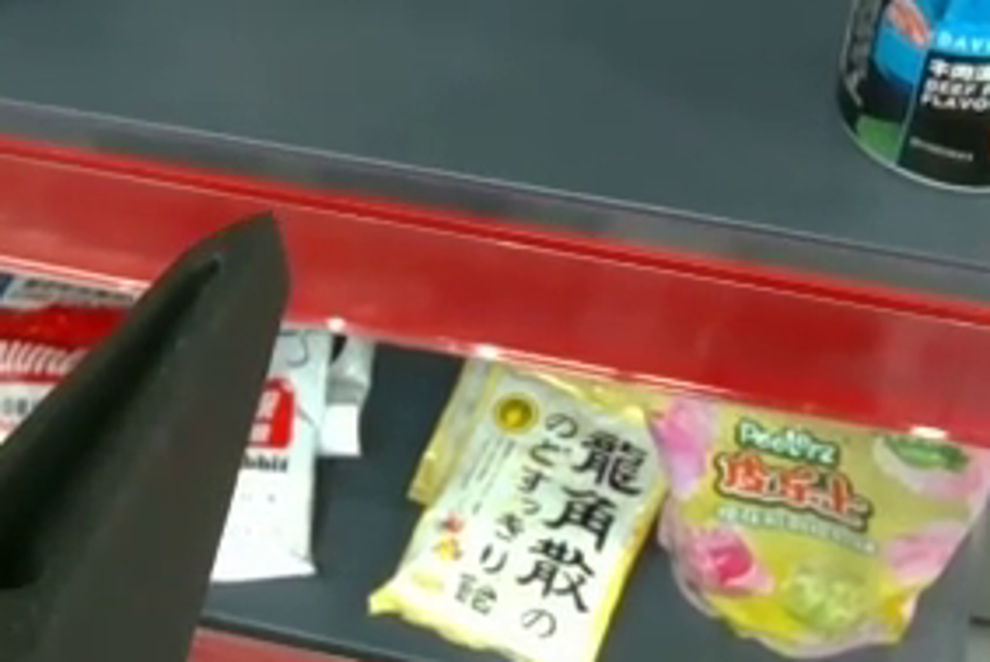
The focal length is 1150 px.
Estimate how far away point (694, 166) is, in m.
0.293
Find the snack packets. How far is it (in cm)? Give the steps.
Pixel: (564, 506)
Edges: (419, 464), (640, 554)
Span in pixels = sqrt((640 - 419)**2 + (554 - 464)**2) = 239 px
Physical span ~ 14.7 cm
Depth = focal length * physical span / span in pixels = 1150 * 14.7 / 239 = 70.7 cm
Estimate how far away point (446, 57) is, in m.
0.320
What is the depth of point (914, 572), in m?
0.573
